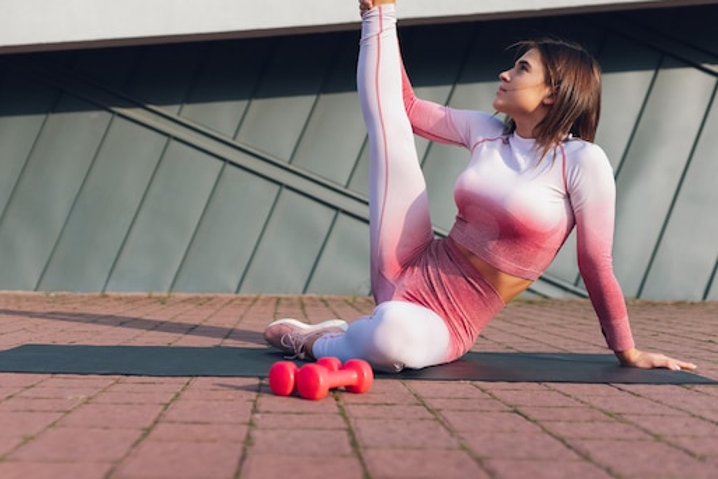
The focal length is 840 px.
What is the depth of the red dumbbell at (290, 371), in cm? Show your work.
Edge pixels: (270, 367), (339, 367)
Physical span ≈ 25.8 cm
Span in the image = 339 − 270 = 69 px
Distance = focal length × physical span ÷ span in the image = 840 × 25.8 ÷ 69 = 314.1 cm
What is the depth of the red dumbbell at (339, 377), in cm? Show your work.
Edge pixels: (295, 383), (373, 371)
Physical span ≈ 29.0 cm
Span in the image = √((373 − 295)² + (383 − 371)²) = 79 px
Distance = focal length × physical span ÷ span in the image = 840 × 29.0 ÷ 79 = 308.4 cm
